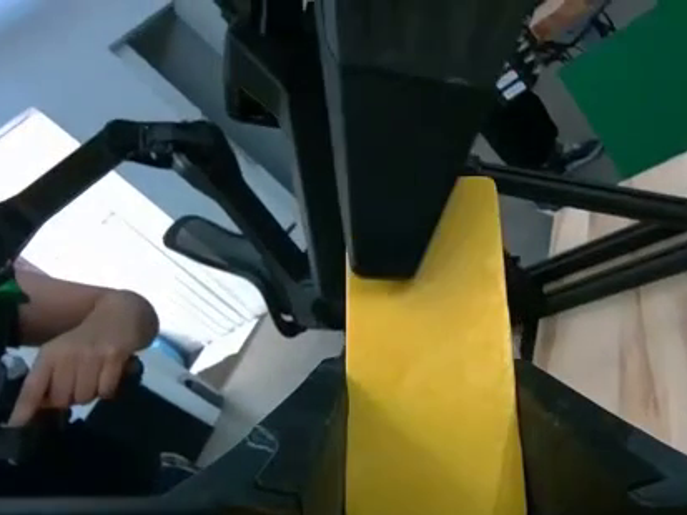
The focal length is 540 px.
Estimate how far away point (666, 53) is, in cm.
130.7
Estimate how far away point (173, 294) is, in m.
3.709
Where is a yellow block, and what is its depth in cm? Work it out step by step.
Position in the image: (433, 441)
Edges: (346, 353), (511, 353)
Apparent size = 511 − 346 = 165 px
True size ≈ 2.8 cm
Depth = focal length × true size ÷ apparent size = 540 × 2.8 ÷ 165 = 9.2 cm
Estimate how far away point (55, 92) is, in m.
3.494
